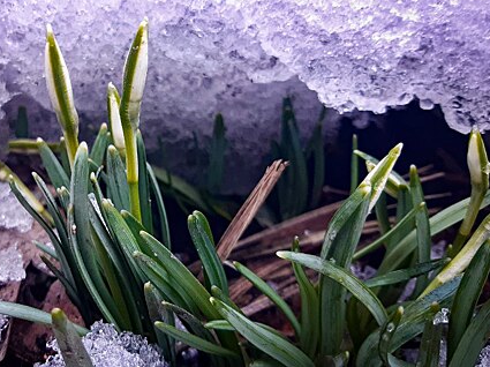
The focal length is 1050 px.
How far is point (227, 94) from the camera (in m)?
0.326
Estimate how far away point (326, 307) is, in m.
0.252
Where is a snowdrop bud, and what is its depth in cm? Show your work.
Position in the image: (135, 75)
Edges: (133, 129), (143, 20)
Apparent size = sqrt((143 - 133)^2 + (129 - 20)^2) = 109 px
Physical size ≈ 2.5 cm
Distance = focal length * physical size / apparent size = 1050 * 2.5 / 109 = 24.1 cm
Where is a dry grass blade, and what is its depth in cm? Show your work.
Position in the image: (250, 209)
Edges: (219, 257), (281, 160)
Apparent size = sqrt((281 - 219)^2 + (257 - 160)^2) = 115 px
Physical size ≈ 3.2 cm
Distance = focal length * physical size / apparent size = 1050 * 3.2 / 115 = 29.2 cm
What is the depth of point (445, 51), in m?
0.287
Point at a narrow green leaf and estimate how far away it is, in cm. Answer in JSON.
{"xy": [20, 312], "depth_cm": 25.5}
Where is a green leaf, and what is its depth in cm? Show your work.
Position in the image: (420, 226)
Edges: (415, 166), (424, 287)
Apparent size = sqrt((424 - 415)^2 + (287 - 166)^2) = 121 px
Physical size ≈ 3.0 cm
Distance = focal length * physical size / apparent size = 1050 * 3.0 / 121 = 26.0 cm
